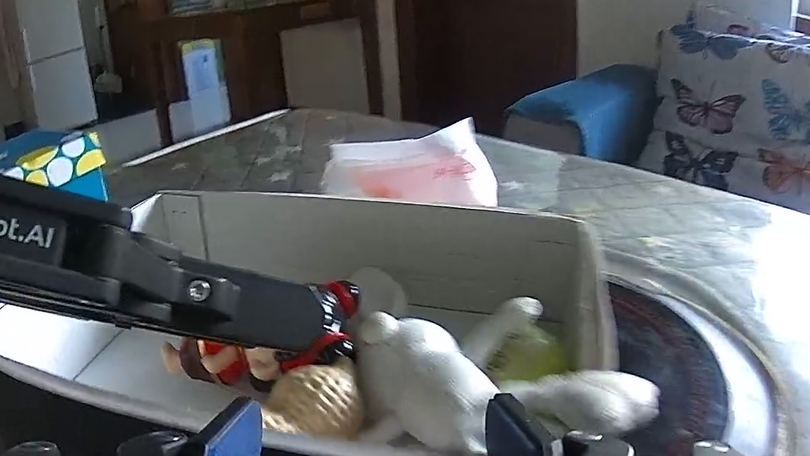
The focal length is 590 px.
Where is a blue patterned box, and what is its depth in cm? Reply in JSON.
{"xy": [58, 163], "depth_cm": 46.6}
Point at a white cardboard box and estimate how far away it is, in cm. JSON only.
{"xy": [374, 226], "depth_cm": 34.8}
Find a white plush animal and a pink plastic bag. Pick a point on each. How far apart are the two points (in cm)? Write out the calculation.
White plush animal: pixel (437, 377), depth ≈ 21.6 cm
Pink plastic bag: pixel (414, 175), depth ≈ 41.3 cm
Difference across the image ≈ 10.5 cm
Depth difference = 41.3 - 21.6 = 19.7 cm
Total distance = √(difference across the image² + depth difference²) = √(10.5² + 19.7²) = 22.3 cm
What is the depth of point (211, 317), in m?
0.138
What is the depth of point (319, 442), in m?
0.178
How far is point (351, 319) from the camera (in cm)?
30.3
